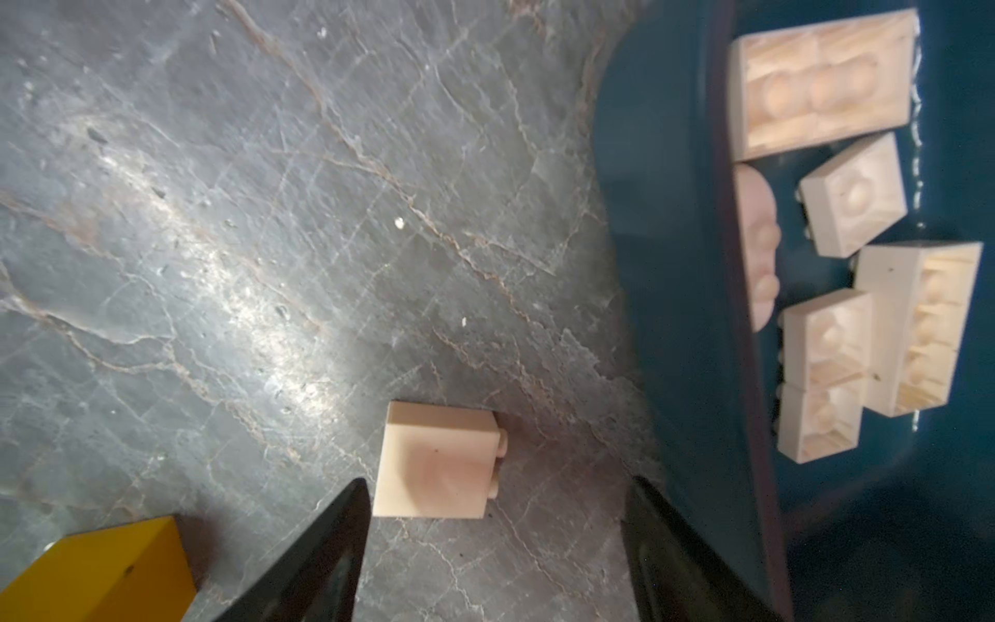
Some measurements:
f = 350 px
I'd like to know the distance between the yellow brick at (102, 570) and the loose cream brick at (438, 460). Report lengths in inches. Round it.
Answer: 4
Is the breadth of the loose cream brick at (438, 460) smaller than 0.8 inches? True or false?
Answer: False
